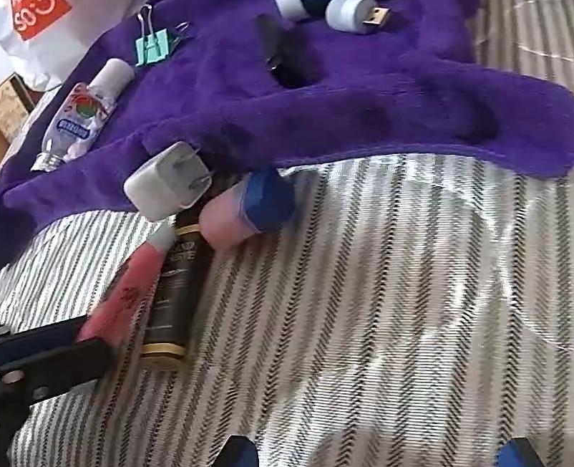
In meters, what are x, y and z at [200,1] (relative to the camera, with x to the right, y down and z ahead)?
(-0.084, -0.206, 0.346)

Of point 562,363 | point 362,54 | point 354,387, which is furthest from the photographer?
point 362,54

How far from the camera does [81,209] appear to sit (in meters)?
0.270

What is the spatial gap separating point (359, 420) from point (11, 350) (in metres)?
0.152

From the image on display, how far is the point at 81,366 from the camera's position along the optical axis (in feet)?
0.548

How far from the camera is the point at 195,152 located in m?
0.201

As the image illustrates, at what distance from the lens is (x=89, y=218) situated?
0.885 ft

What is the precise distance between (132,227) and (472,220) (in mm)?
176

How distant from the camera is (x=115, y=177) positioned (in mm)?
223

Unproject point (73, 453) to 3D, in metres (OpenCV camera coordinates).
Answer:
(-0.108, 0.095, 0.175)

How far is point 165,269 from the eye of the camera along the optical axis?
190 millimetres

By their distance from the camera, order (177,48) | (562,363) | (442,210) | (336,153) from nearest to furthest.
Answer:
(562,363), (442,210), (336,153), (177,48)

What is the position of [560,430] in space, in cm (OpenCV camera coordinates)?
(7.6, 5.3, 9.7)

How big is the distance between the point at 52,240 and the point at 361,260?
9.14 inches

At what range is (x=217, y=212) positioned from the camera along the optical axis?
0.180 m

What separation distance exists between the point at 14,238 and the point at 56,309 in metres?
0.110

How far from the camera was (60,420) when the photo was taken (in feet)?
0.629

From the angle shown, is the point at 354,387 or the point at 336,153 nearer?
the point at 354,387

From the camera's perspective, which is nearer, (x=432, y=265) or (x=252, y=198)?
(x=432, y=265)

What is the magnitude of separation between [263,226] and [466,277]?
0.263 ft

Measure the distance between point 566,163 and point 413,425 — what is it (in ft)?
0.341

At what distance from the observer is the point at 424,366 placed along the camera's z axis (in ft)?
0.416

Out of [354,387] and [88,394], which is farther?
[88,394]
